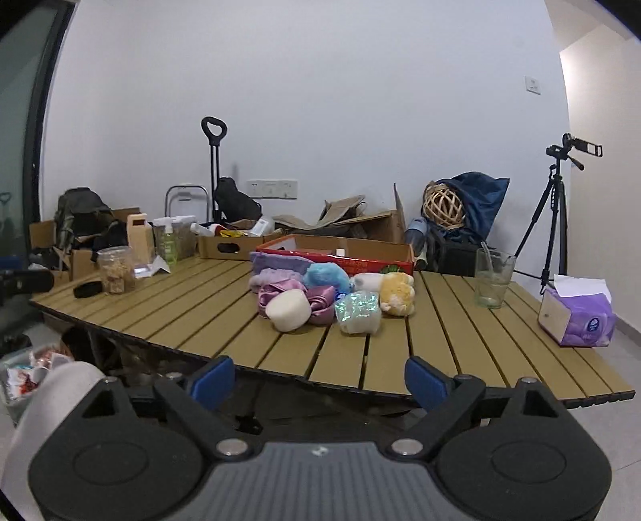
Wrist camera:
In camera coordinates, the spot at pixel (458, 206) has a depth of 1070 mm.
The range from the camera to the spot at pixel (240, 96) is 1228 mm.
By my estimate, the spot at pixel (171, 289) is 570 mm from the camera.
